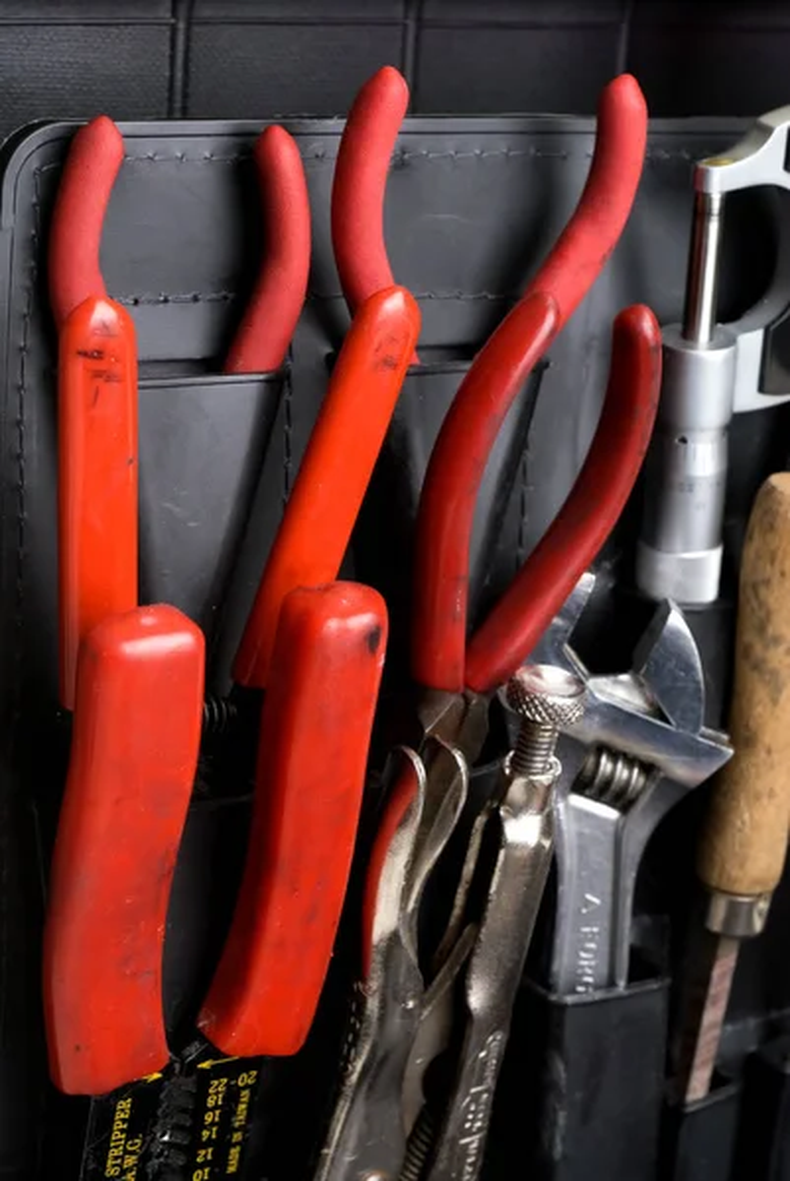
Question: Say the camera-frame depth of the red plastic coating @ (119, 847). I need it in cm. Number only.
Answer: 52.6

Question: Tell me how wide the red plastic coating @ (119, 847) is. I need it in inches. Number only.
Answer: 0.9

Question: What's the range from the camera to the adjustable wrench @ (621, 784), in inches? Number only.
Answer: 23.7

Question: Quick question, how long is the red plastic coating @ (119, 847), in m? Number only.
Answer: 0.094

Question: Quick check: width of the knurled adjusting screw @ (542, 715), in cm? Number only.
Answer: 1.4

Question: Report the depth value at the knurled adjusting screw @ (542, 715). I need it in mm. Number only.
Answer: 550

